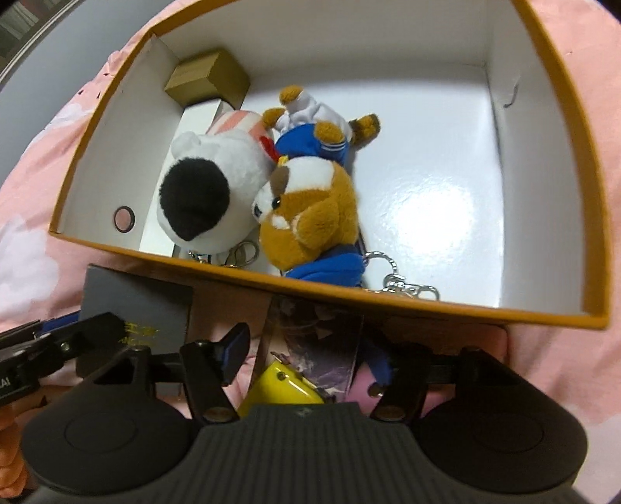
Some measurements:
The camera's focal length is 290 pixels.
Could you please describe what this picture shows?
A black gripper is in front of an open box holding plush keychains and small boxes, with other small items nearby on a pink cloth.
The spot at x=486, y=232 is how far from the camera? Don't use digits.
fifteen centimetres
closer to camera: the point located at x=314, y=340 or the spot at x=170, y=81?
the point located at x=314, y=340
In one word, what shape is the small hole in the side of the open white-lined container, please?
Round
what is distance of the gold carton located at x=210, y=78 to the camera
Don't use digits.
twenty centimetres
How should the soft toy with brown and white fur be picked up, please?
Gently, by its soft body.
